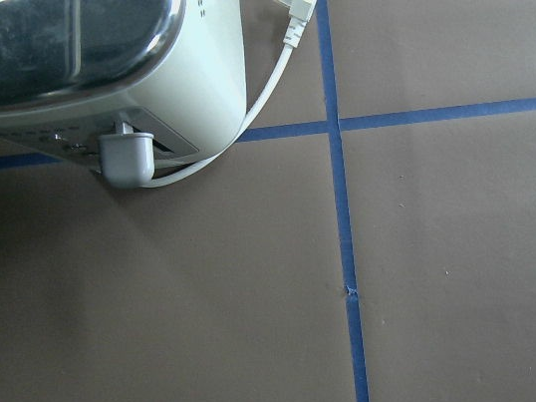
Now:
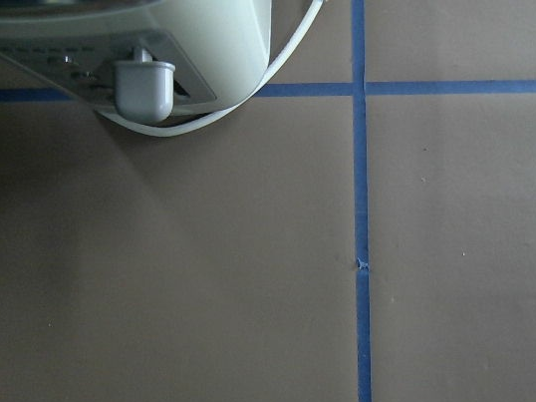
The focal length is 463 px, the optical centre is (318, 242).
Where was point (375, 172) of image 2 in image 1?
[355, 202]
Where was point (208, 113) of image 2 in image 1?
[194, 162]
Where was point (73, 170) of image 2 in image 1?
[74, 224]
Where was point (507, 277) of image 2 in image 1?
[491, 291]
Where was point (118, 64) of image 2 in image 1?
[101, 138]
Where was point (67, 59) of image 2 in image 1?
[57, 136]
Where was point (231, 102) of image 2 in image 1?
[214, 151]
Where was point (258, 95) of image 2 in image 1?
[240, 140]
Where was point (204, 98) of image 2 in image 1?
[187, 151]
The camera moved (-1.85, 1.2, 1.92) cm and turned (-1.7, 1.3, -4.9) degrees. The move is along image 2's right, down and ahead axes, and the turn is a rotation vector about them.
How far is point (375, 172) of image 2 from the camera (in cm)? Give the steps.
Match in image 1: (355, 202)
Lens distortion: small
Corrected for the turn = (355, 202) rotated by (1.7, -1.3, 4.9) degrees = (348, 191)
Shift in x = 348 - 375 = -27 px
Pixels from centre = 348 - 318 = 30 px
Depth = (focal length · move right - pixels from centre · move ahead) / shift = (463 · (-1.85) - 30 · 1.92) / (-27) = (-856.55 - 57.6) / (-27) = -914.15 / (-27) = 33.9 cm
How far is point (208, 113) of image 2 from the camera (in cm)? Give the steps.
Match in image 1: (194, 162)
Lens distortion: small
Corrected for the turn = (194, 162) rotated by (1.7, -1.3, 4.9) degrees = (190, 136)
Shift in y = 136 - 113 = 23 px
Pixels from centre = 136 - 242 = -106 px
Depth = (focal length · move down - pixels from centre · move ahead) / shift = (463 · 1.2 - (-106) · 1.92) / 23 = (555.6 - (-203.52)) / 23 = 759.12 / 23 = 33.0 cm
